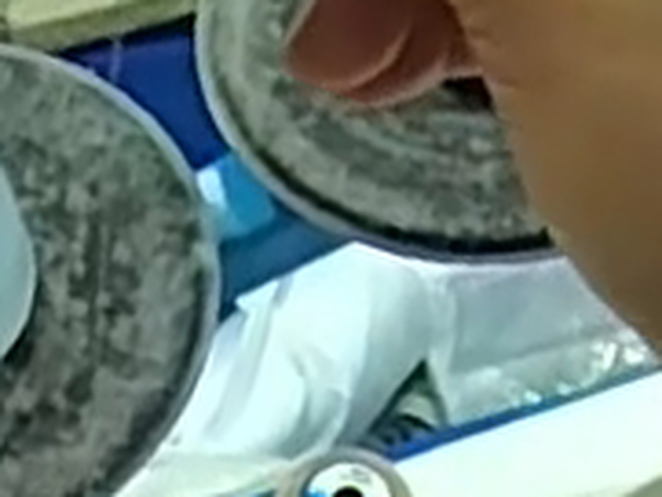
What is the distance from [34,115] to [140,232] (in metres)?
0.04

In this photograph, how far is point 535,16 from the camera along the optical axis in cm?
25.3

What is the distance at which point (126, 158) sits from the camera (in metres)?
0.43

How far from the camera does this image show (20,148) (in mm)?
433

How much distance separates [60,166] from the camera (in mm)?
431

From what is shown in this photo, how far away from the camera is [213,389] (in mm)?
858

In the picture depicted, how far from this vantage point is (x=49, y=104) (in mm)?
438

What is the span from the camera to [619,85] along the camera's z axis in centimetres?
24.8

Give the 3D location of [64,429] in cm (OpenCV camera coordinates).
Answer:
(-5.1, 3.4, 39.9)

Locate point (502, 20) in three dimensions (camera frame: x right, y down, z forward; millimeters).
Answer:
(21, -28, 256)

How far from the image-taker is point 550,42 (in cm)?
25.2

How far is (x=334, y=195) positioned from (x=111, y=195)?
0.147ft

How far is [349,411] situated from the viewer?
2.841 feet

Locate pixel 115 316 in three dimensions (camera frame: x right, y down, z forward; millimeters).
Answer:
(-42, 13, 410)
